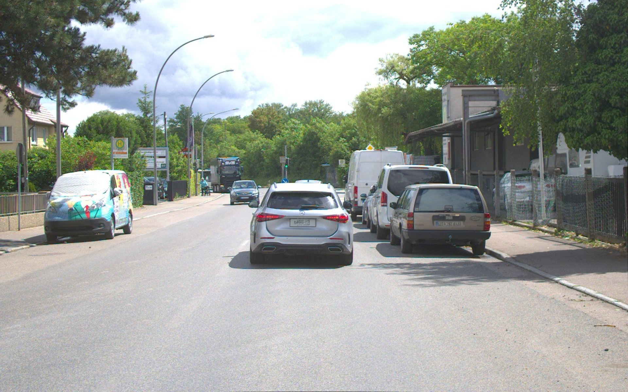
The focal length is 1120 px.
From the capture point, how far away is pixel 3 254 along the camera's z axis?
24.3 m

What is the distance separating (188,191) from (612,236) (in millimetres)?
56794

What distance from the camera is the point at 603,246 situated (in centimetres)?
2252

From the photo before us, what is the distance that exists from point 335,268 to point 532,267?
11.3ft

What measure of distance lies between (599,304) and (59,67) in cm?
1764

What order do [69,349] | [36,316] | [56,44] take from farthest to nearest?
[56,44]
[36,316]
[69,349]

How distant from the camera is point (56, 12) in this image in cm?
2383

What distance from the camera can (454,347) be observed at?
33.6ft

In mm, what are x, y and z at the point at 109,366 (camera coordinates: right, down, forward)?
(-1652, 1414, 9163)

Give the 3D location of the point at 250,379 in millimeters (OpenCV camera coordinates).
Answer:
(-465, 1416, 8536)

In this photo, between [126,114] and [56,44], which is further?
[126,114]

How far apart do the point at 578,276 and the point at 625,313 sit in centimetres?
432

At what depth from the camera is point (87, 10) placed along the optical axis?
2573 centimetres

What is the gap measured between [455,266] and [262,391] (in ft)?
40.5

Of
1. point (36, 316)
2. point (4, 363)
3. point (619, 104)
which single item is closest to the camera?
point (4, 363)

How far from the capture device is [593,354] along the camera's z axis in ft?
32.5

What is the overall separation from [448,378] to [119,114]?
48698 mm

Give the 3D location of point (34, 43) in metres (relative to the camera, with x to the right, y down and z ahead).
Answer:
(-6.63, -3.52, 26.75)

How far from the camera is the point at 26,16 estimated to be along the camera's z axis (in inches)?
994

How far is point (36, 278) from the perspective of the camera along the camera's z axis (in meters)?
17.8

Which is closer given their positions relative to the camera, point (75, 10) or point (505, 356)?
point (505, 356)

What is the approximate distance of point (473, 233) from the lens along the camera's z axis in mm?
21943

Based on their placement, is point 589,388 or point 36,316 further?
point 36,316
